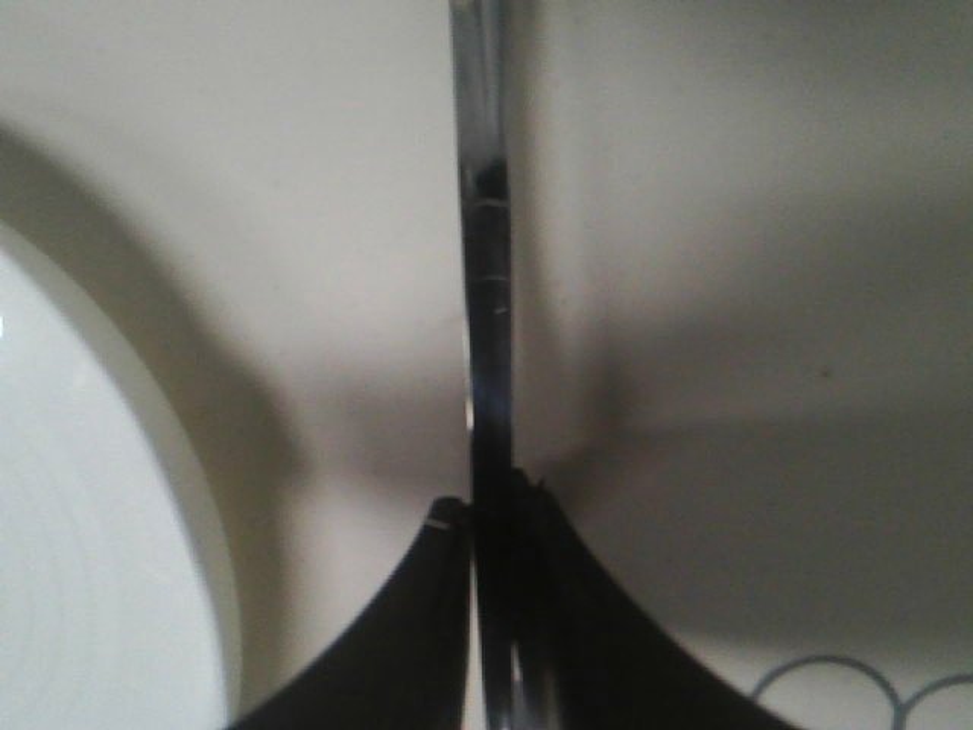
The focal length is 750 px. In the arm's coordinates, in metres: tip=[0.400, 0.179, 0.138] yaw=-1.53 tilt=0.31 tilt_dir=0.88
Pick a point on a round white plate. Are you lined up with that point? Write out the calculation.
Round white plate: pixel (113, 637)
Going straight down, the gripper lands at: (509, 536)
Offset right in the image ≈ -0.084 m
Offset up in the image ≈ -0.030 m
Image right, in the arm's axes = (cos(yaw), sin(yaw)) = (cos(-1.53), sin(-1.53)) = (0.041, -0.999)
Image up, in the arm's axes = (-sin(yaw), cos(yaw)) = (0.999, 0.041)
Move = offset right · image right + offset up · image up = -0.084 · (0.041, -0.999) + (-0.030) · (0.999, 0.041) = (-0.033, 0.083) m
Target = tip + move = (0.400, 0.179) + (-0.033, 0.083) = (0.367, 0.262) m
Distance to move = √((-0.033)² + 0.083²) = 0.089 m
Lined up (within 0.02 m)? 0.089 ≥ 0.02, so no
